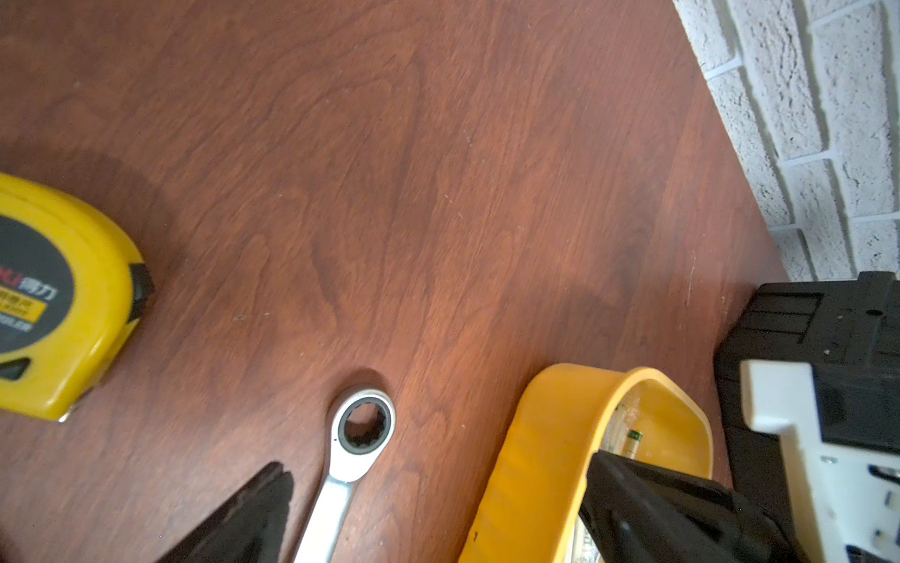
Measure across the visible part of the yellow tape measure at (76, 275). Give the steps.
Actual size: about 5.5 cm
Endpoints: (76, 199), (76, 401)
Size in the image = 401 - 199 = 202 px
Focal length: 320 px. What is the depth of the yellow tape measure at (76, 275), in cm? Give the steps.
Distance from the camera = focal length * actual size / size in the image = 320 * 5.5 / 202 = 8.7 cm
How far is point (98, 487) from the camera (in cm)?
10.9
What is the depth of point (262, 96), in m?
0.130
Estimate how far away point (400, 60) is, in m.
0.160
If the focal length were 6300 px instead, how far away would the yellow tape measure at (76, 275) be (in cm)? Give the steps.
Distance from the camera = focal length * actual size / size in the image = 6300 * 5.5 / 202 = 171.5 cm
